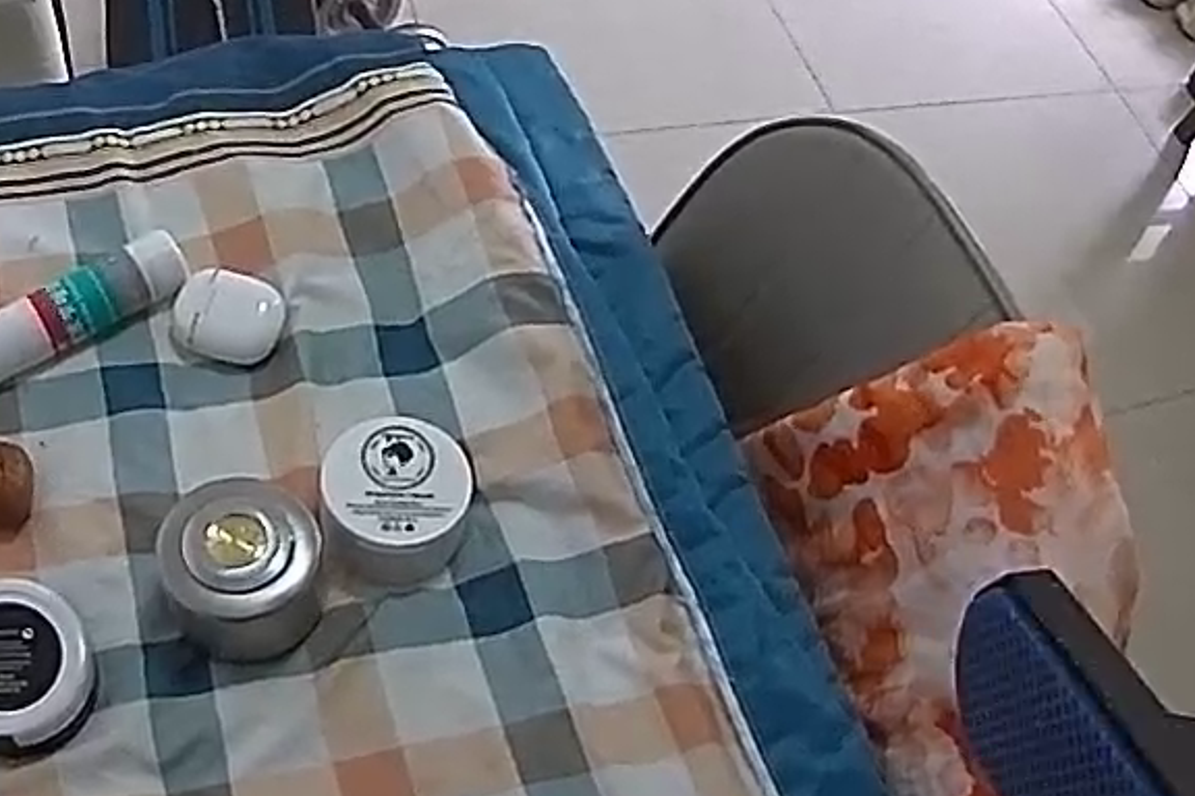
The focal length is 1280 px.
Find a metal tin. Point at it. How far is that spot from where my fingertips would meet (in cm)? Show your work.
Where the fingertips would meet: at (431, 568), depth ~ 12.9 cm
Metal tin: at (243, 548), depth ~ 52.8 cm
Ahead = object depth - fingertip depth = 52.8 - 12.9 = 39.9 cm
Right of the fingertips ~ -7.7 cm
Down from the fingertips ~ 10.5 cm
Straight-line distance = sqrt(ahead**2 + right**2 + down**2) = sqrt(39.9**2 + (-7.7)**2 + 10.5**2) = 42.0 cm
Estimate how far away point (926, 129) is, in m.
1.87
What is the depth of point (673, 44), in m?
1.94
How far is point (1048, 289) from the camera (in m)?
1.68
